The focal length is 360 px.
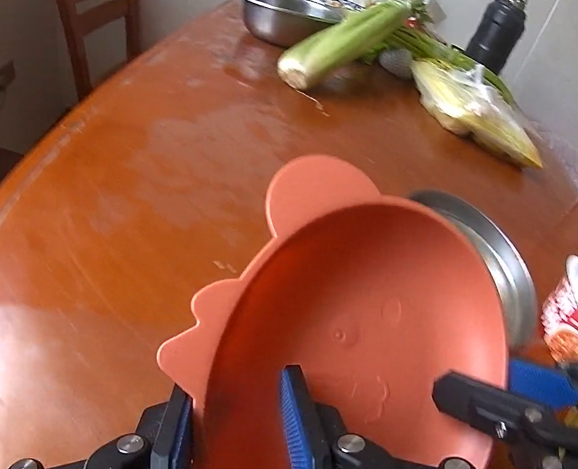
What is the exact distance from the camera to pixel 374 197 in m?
0.138

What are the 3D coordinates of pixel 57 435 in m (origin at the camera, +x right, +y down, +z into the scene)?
(-0.096, 0.083, 0.107)

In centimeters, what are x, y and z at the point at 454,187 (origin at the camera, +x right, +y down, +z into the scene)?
(17.3, -5.3, 34.0)

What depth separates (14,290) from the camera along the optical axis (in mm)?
142

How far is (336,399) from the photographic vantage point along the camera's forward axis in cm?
12.6

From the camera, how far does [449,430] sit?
0.128 meters

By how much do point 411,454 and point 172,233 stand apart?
17.0cm

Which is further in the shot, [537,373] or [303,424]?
[537,373]

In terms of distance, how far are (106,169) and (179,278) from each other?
0.336 feet

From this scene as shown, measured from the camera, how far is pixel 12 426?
3.98 inches

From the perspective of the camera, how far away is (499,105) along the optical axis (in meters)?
0.471

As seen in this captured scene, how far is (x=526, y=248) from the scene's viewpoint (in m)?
0.322

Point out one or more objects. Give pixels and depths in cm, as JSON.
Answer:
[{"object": "table", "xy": [108, 205], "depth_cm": 19.6}, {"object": "tilted orange plate", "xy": [356, 343], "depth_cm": 13.7}]

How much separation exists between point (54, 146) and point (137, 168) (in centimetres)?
7.5

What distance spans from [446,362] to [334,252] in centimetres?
7.4

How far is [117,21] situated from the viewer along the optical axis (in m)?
0.967

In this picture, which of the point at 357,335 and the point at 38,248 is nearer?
the point at 357,335

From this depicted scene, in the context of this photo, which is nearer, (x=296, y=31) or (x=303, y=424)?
(x=303, y=424)
